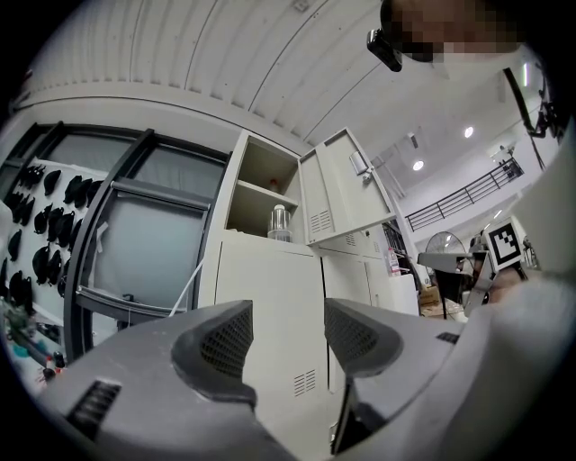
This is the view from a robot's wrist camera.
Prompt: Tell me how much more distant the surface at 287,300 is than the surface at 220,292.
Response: 0.068 meters

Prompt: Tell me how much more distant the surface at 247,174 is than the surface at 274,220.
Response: 0.187 meters

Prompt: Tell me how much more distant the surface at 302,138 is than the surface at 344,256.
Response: 0.987 meters

